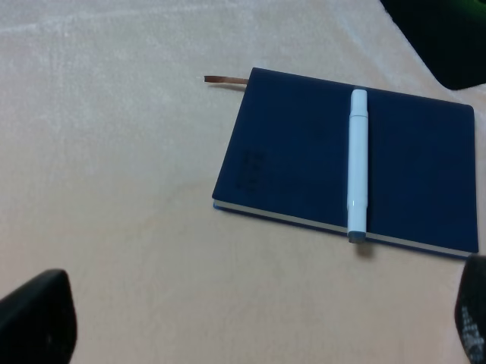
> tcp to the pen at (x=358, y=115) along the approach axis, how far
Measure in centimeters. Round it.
29
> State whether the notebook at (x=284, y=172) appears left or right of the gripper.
right
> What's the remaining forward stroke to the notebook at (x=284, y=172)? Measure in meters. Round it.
0.25
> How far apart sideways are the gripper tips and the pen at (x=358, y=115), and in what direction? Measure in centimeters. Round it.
10 to the right
